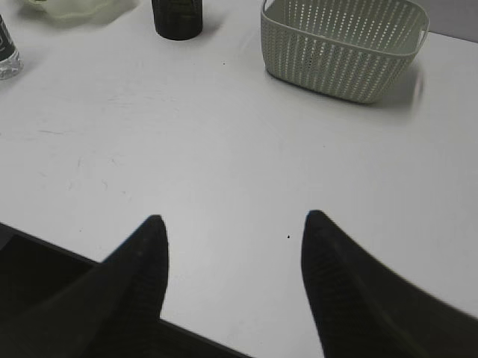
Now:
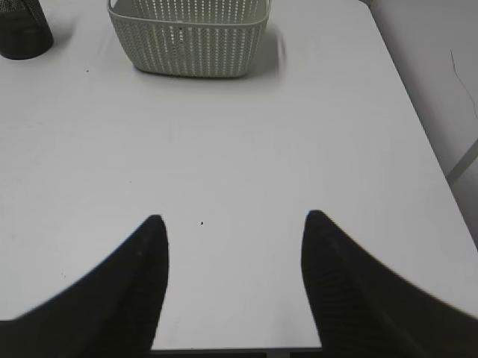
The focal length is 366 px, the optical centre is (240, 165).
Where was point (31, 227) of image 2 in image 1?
[140, 189]
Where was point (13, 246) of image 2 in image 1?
[121, 200]
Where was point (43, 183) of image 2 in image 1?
[160, 153]
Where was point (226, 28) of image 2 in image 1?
[370, 53]
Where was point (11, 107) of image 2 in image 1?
[153, 79]
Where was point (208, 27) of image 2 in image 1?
[350, 49]
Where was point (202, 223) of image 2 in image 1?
[288, 236]
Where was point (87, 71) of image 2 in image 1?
[224, 63]
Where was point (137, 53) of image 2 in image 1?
[273, 57]
